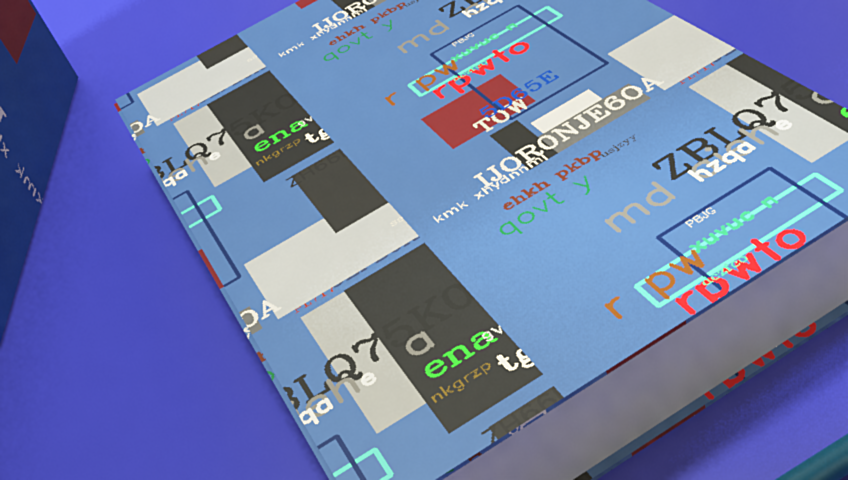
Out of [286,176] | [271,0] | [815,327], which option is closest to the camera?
[815,327]

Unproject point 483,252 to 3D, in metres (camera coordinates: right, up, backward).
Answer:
(0.011, -0.002, -0.211)

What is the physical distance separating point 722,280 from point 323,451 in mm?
73

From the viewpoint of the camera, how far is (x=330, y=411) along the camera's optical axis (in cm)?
19.3

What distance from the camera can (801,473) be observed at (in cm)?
17.7

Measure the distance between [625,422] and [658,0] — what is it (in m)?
0.147

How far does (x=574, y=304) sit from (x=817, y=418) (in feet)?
0.150

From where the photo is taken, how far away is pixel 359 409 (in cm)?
19.2

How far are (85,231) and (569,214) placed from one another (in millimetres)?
152

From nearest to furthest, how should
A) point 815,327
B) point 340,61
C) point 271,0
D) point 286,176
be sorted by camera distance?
point 815,327, point 286,176, point 340,61, point 271,0

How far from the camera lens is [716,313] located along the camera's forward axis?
0.190 meters

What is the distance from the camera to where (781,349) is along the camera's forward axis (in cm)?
20.2

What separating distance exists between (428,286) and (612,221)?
0.036 meters

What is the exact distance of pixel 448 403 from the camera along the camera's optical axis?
7.33 inches

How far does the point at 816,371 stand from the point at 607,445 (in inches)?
1.56

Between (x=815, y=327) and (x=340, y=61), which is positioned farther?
(x=340, y=61)

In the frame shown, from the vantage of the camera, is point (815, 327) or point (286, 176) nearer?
point (815, 327)

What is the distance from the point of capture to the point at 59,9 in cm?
42.4

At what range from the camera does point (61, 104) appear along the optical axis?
0.354 m

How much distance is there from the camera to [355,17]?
296 mm

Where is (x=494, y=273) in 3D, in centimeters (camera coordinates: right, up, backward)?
(1.3, -0.6, -20.6)

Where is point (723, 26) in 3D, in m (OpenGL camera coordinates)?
(0.076, 0.054, -0.282)
